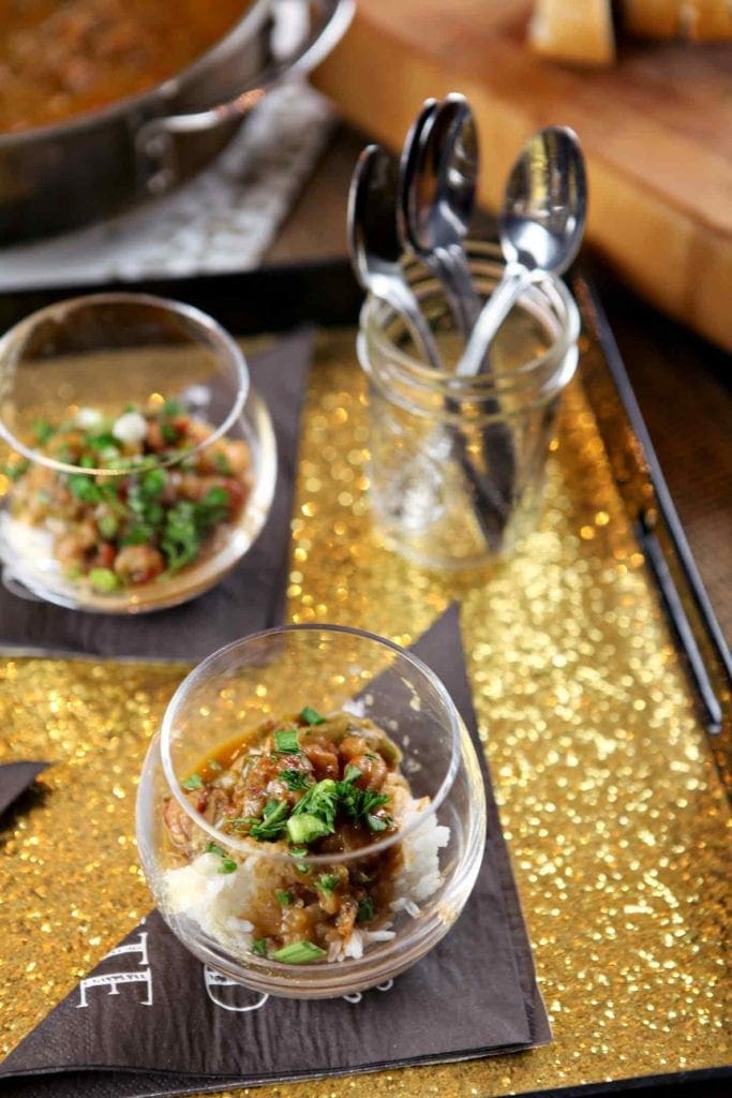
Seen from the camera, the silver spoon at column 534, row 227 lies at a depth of 57.2 cm.
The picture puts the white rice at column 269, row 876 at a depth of 43.5 cm.
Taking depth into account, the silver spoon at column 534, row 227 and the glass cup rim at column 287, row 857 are 22.9 cm apart.
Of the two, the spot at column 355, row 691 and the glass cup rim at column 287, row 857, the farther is the spot at column 355, row 691.
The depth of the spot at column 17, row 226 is 63.4 cm.
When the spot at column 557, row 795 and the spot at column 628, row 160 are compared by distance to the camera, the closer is the spot at column 557, row 795.
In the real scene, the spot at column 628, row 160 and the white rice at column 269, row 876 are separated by 28.8 cm, point to point.
